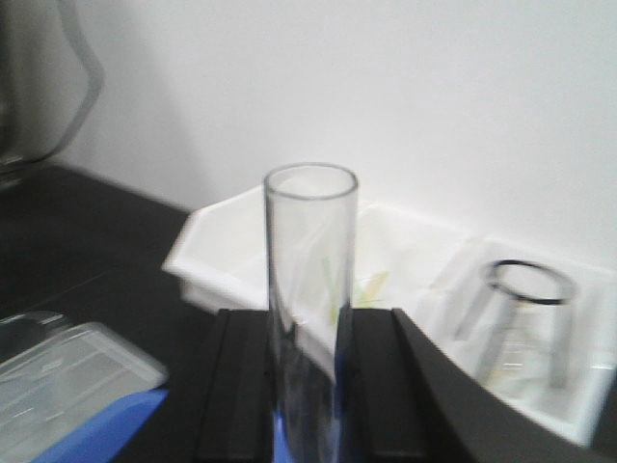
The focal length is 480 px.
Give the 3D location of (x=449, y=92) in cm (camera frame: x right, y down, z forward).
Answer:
(17.6, -15.3, 58.6)

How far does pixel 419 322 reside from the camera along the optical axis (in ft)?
1.51

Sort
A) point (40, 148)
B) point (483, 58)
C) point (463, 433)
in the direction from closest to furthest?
point (463, 433), point (483, 58), point (40, 148)

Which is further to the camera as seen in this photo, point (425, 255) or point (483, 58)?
point (425, 255)

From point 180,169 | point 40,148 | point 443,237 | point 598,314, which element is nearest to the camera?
point 598,314

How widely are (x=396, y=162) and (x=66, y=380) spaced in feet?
1.54

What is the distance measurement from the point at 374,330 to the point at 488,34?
1.766ft

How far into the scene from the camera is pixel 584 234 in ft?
1.82

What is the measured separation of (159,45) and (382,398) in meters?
0.84

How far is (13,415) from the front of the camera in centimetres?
44.6

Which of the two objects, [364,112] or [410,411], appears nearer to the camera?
[410,411]

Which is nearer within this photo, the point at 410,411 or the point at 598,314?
the point at 410,411

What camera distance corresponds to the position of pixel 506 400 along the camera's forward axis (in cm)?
49.1

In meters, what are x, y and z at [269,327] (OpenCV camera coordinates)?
(-0.008, 0.024, 0.102)

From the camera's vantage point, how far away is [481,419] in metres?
0.07

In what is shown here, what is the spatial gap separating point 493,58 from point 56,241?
69.6 cm

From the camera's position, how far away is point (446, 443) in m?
0.07

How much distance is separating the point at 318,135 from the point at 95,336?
394mm

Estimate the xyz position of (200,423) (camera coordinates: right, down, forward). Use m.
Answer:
(-0.017, 0.032, 0.074)

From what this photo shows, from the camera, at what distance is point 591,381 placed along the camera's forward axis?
0.41m

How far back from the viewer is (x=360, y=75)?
63.9 centimetres

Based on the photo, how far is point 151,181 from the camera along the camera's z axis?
3.012 ft

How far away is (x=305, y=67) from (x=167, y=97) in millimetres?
289
